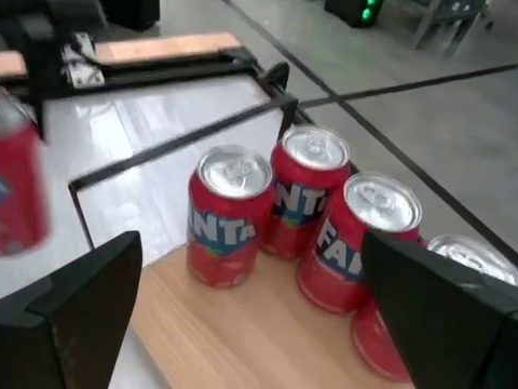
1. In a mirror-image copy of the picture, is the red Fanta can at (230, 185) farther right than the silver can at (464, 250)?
yes
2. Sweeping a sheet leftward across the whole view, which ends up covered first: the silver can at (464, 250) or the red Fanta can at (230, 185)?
the silver can
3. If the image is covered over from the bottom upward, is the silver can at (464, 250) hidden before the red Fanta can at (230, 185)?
yes
